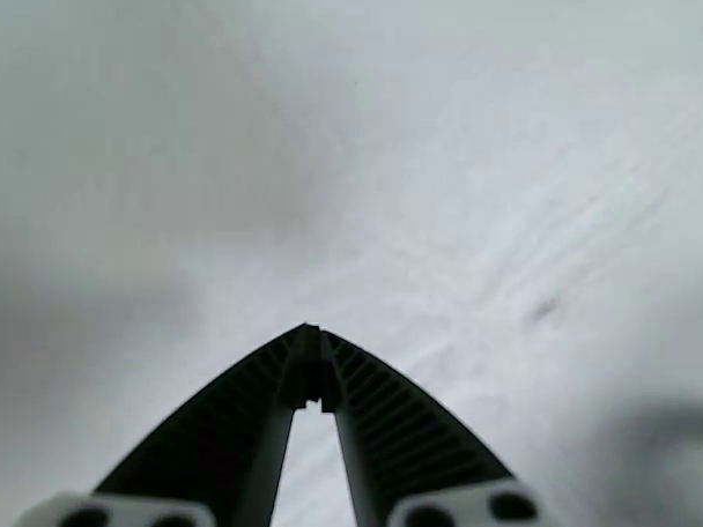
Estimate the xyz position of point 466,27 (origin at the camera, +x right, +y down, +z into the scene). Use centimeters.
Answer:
(3.9, -8.0, 17.8)

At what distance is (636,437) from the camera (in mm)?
176

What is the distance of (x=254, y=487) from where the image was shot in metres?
0.087

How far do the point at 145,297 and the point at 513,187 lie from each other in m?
0.123

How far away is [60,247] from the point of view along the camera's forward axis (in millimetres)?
152

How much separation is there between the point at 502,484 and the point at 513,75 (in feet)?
0.468

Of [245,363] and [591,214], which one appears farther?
[591,214]

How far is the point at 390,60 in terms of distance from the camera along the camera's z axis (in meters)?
0.173

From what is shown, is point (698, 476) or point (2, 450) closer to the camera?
point (2, 450)

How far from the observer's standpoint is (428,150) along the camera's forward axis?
0.173 m

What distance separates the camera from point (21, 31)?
6.12 inches

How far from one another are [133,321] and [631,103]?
0.596 ft

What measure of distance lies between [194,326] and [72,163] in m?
0.060

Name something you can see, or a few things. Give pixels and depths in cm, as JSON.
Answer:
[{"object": "white table", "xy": [461, 163], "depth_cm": 17.4}]

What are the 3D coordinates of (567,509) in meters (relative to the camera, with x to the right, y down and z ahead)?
(0.070, 0.080, 0.171)

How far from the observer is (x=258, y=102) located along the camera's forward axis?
165mm

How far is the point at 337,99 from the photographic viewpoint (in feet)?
0.555
